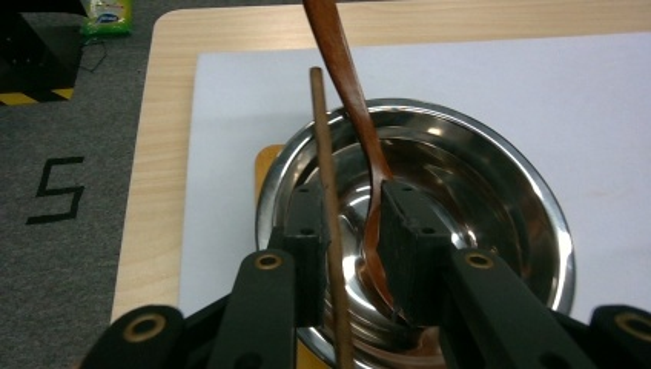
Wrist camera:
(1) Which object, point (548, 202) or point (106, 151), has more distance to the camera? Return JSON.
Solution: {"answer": "point (106, 151)"}
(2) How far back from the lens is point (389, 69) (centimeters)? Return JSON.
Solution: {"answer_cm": 26.0}
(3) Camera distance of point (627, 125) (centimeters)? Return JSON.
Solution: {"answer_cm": 24.5}
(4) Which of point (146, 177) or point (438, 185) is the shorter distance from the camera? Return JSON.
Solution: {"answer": "point (438, 185)"}
